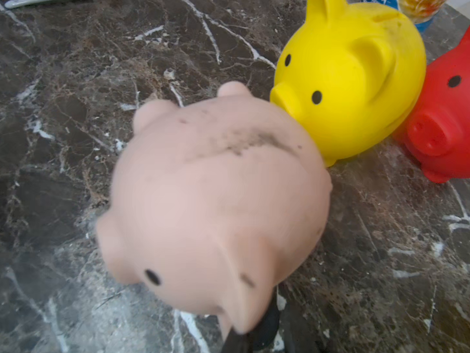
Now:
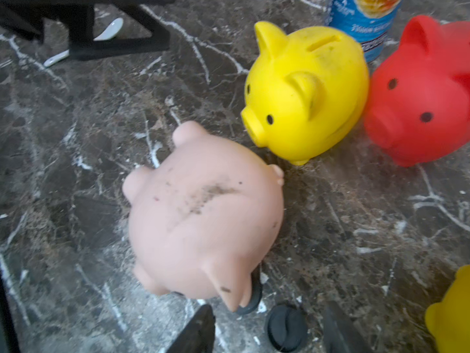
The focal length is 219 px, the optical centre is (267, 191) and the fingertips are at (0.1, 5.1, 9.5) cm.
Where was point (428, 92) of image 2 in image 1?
out of view
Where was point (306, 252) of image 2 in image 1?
[334, 272]
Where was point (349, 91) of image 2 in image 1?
[411, 80]
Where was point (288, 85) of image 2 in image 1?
[351, 54]
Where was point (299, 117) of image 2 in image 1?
[358, 97]
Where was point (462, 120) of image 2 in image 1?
out of view
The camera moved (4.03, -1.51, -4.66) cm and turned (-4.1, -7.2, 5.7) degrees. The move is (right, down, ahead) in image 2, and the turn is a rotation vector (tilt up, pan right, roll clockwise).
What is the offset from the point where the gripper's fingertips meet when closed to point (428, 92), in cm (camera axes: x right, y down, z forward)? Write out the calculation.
Same point in image 1: out of view, so can't triangulate
Estimated depth ≈ 16.3 cm
Right of the camera ≈ 12.0 cm
Down from the camera ≈ -6.9 cm
From the fingertips = (right, down, depth) - fingertips = (12.0, -6.9, 16.3) - (0.1, 5.1, 9.5) = (11.9, -12.0, 6.8) cm
Between the fingers? no
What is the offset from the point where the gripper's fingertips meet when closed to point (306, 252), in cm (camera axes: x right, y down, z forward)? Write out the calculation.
Same point in image 1: (334, 272)
Lens distortion: small
Corrected for the turn = (334, 272) rotated by (4.1, 7.2, -5.7) degrees = (371, 250)
Shift in x = 371 - 306 = 65 px
Pixels from centre = 371 - 267 = 104 px
Depth = (focal length * move right - pixels from centre * move ahead) / shift = (219 * 4.03 - 104 * (-4.66)) / 65 = (882.57 - (-484.64)) / 65 = 1367.21 / 65 = 21.0 cm
Right of the camera ≈ 3.8 cm
Down from the camera ≈ 5.5 cm
From the fingertips = (right, down, depth) - fingertips = (3.8, 5.5, 21.0) - (0.1, 5.1, 9.5) = (3.7, 0.4, 11.5) cm
Between the fingers? no
